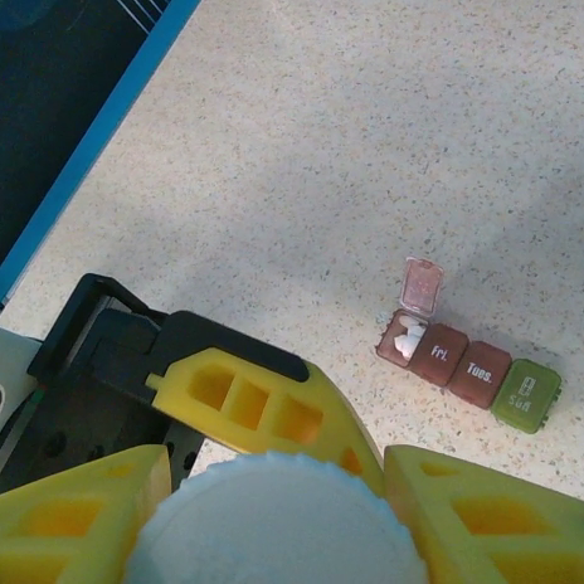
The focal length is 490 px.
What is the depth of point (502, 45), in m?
0.418
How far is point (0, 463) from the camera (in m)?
0.122
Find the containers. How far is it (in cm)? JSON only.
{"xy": [465, 364], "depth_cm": 32.1}
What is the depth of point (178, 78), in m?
0.632
